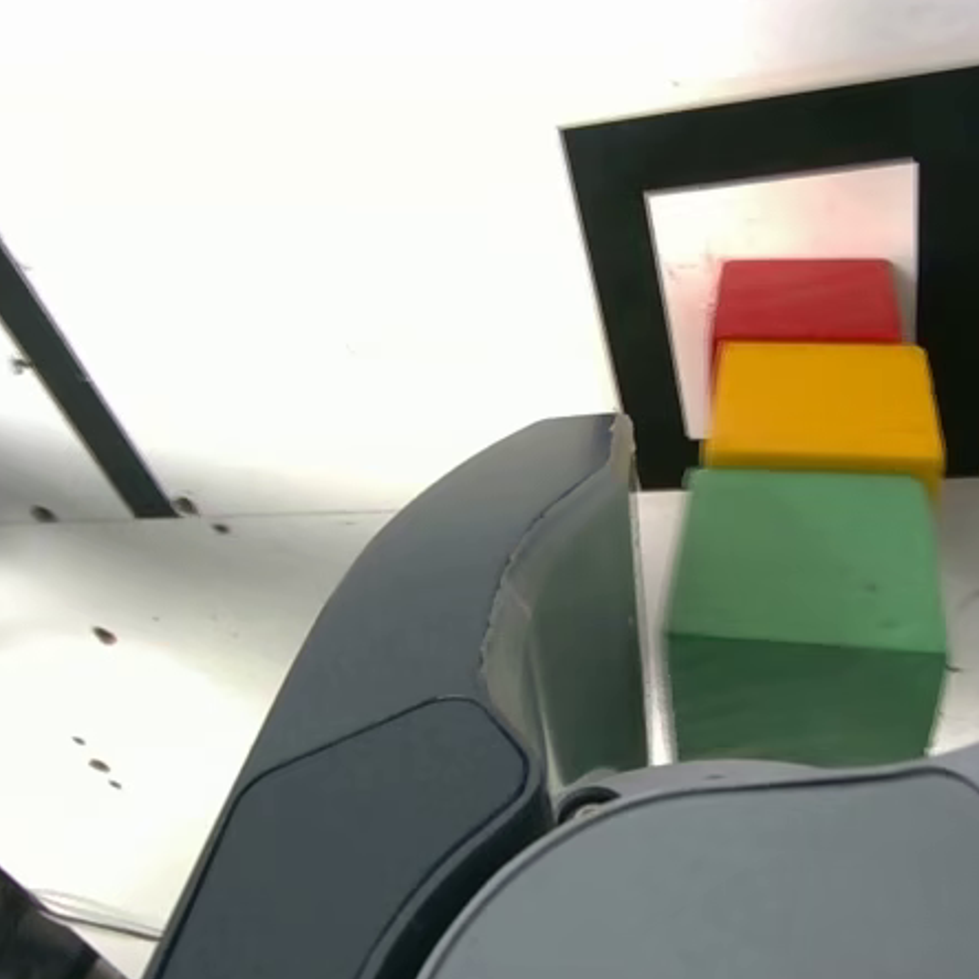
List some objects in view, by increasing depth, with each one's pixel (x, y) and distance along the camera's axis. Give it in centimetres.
- yellow block: [869, 409], 15.6 cm
- red block: [759, 300], 19.3 cm

